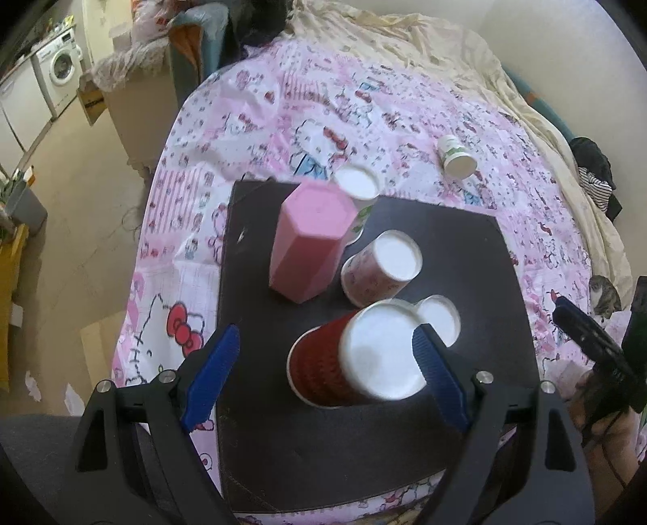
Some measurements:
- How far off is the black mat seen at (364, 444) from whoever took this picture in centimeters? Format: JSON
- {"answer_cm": 20.6}
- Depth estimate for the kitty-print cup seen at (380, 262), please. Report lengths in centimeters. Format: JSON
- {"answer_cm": 22.4}
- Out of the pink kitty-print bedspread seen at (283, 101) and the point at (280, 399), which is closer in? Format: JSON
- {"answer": "point at (280, 399)"}
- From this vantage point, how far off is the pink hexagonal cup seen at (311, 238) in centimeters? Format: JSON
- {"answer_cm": 16.4}
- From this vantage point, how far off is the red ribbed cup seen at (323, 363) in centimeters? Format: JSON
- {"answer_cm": 14.7}
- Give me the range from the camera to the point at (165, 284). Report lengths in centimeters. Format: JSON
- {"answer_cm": 23.7}
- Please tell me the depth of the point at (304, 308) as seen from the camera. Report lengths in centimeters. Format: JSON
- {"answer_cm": 26.3}
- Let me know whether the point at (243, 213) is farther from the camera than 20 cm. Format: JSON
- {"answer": true}
